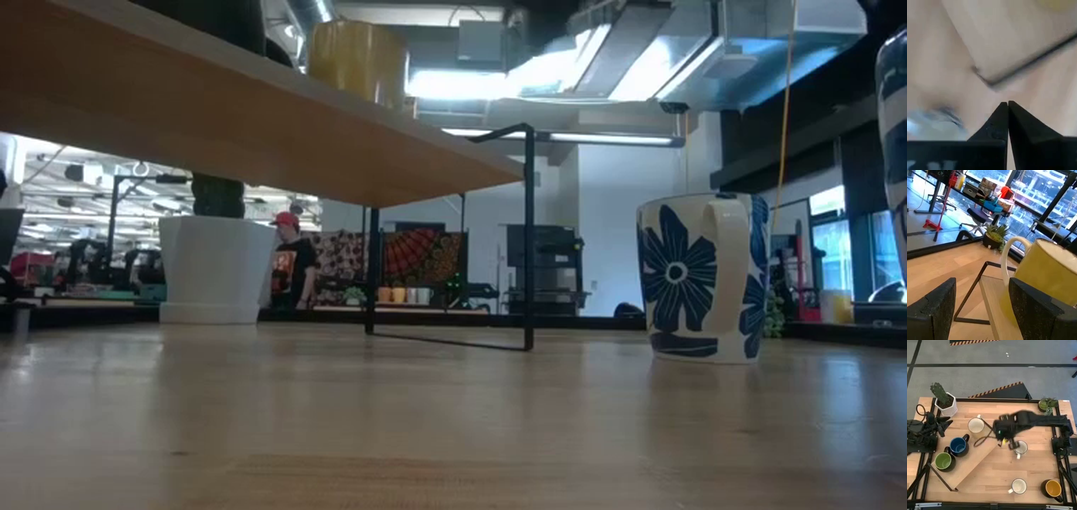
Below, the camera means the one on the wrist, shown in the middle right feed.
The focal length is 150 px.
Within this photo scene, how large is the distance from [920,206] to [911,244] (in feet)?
4.94

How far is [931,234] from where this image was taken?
2310 millimetres

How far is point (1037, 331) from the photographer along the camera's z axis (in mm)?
74

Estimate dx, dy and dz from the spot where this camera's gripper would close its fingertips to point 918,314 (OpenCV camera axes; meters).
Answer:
(-0.020, 0.003, -0.056)

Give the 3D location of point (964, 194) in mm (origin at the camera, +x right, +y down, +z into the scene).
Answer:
(-385, -854, 2119)

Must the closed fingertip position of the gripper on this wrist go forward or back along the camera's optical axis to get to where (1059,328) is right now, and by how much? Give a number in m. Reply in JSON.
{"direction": "back", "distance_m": 0.050}

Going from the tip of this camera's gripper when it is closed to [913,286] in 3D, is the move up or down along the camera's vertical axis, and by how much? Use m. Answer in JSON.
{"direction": "down", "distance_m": 0.061}

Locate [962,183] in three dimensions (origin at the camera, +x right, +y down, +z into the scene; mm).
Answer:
(-435, -1047, 2198)

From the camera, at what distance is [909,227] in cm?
215.5

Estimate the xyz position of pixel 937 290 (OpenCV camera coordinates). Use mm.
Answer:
(-30, 19, 79)

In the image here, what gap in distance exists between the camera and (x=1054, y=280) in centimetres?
16.5

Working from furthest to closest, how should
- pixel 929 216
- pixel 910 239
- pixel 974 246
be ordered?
pixel 929 216 > pixel 910 239 > pixel 974 246

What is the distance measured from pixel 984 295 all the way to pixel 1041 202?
3318 mm

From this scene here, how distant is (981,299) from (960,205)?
3377 mm

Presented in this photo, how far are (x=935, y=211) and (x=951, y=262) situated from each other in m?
2.91

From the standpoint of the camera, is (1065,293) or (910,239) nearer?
(1065,293)

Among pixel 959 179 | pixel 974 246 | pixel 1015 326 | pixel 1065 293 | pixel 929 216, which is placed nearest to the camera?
pixel 1065 293

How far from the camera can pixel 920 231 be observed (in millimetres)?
2218

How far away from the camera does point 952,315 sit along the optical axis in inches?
3.52

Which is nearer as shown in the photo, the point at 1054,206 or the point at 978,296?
the point at 978,296

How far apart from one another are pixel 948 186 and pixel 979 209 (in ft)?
2.79

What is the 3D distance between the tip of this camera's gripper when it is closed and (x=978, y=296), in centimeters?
37.0

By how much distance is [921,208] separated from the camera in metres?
2.94

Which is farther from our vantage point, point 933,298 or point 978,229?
point 978,229

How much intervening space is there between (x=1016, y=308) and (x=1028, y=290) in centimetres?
1.6

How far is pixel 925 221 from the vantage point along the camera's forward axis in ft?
8.33

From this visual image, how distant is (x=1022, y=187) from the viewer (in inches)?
129.32
